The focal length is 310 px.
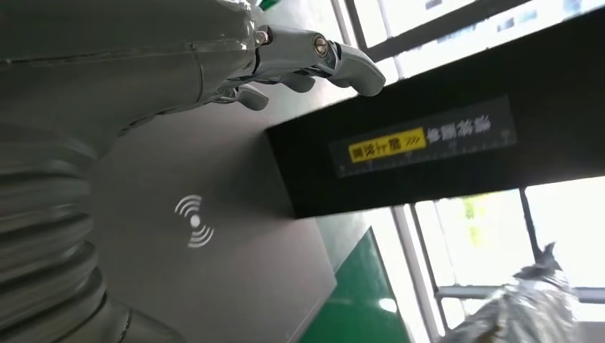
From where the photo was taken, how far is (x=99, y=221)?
257 mm

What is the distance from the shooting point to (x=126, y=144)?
0.29 metres
